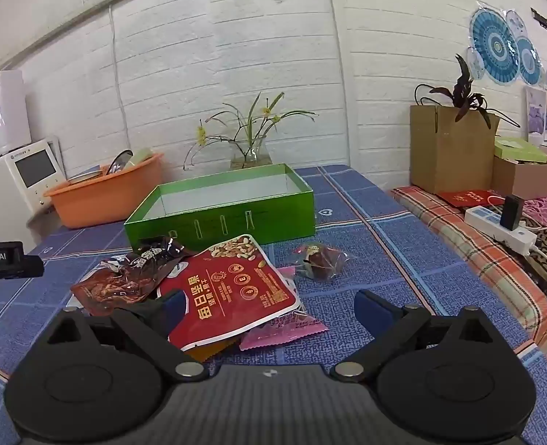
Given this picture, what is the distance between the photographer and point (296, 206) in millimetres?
376

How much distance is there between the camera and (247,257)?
267mm

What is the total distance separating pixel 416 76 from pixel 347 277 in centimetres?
73.2

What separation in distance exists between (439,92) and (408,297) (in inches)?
24.96

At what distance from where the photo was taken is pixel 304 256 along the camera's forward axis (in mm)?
308

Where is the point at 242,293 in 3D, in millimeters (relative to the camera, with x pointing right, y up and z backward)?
(-26, -58, -220)

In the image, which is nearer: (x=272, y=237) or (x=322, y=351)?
(x=322, y=351)

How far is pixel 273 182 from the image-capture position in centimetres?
56.9

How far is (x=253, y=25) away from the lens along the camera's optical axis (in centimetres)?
61.3

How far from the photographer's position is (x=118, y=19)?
0.558 m

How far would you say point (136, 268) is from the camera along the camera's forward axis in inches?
10.86

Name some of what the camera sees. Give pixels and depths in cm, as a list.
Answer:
- orange basin (100, 198): 52.7 cm
- power strip (501, 231): 41.5 cm
- pink packet (286, 329): 22.5 cm
- brown packet (114, 289): 24.1 cm
- open green box (227, 209): 36.3 cm
- red nut packet (235, 289): 22.4 cm

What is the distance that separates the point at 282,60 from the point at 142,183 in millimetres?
495

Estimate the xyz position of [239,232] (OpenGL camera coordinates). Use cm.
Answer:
(-4.8, -1.4, -38.0)

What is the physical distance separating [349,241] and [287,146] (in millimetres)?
467

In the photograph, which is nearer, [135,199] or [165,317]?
[165,317]

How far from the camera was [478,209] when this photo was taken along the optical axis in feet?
1.664

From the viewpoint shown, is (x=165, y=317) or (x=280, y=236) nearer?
(x=165, y=317)
